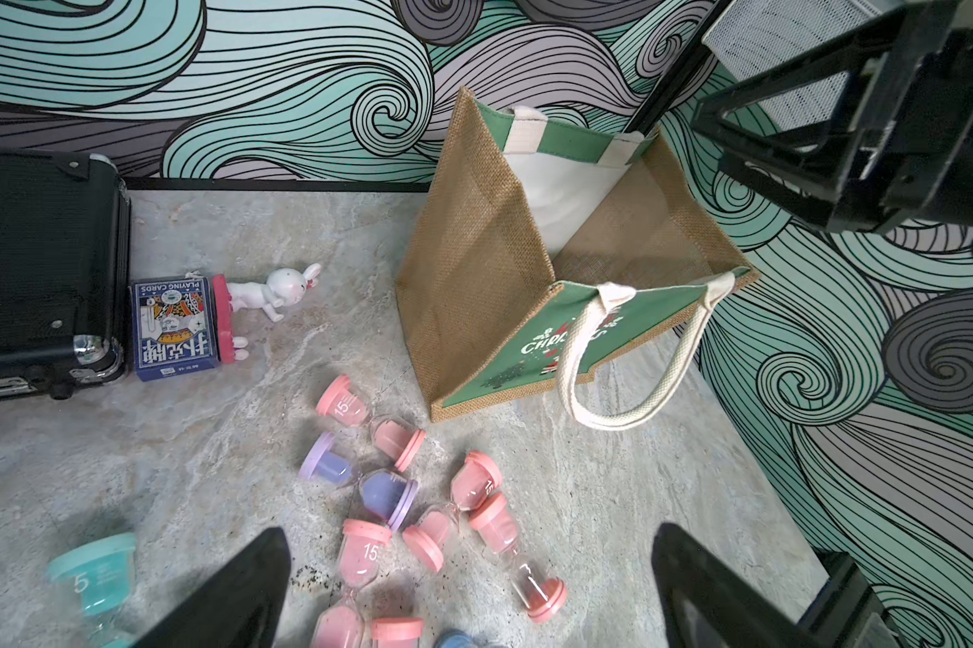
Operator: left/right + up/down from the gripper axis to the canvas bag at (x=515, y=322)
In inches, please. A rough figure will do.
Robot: 1 in right, then 1 in down.
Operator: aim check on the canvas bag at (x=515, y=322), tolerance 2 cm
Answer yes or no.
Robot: No.
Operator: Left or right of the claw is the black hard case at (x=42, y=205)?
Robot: Left.
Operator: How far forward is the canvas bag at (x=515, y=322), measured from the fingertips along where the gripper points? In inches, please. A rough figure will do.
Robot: 7 in.
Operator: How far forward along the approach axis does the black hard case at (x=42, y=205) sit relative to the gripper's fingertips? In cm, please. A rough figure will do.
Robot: 26 cm.
